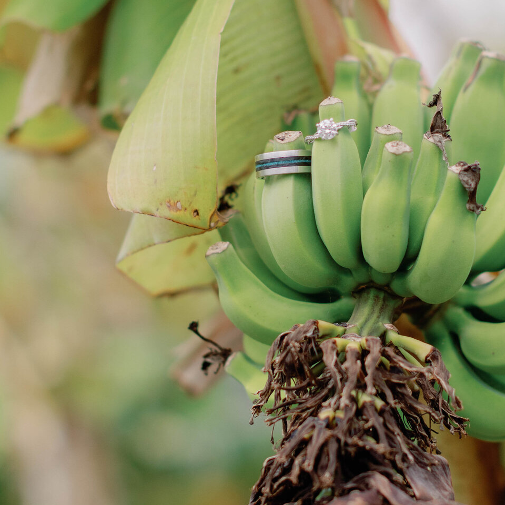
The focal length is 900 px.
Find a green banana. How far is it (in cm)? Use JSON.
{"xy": [337, 187], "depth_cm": 38.8}
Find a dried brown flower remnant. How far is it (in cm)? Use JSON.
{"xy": [354, 465], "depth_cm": 32.2}
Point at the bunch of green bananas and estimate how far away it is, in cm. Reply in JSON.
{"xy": [421, 239], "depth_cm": 39.5}
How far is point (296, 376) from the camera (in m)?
0.353
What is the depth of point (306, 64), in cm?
52.1
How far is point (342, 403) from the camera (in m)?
0.320
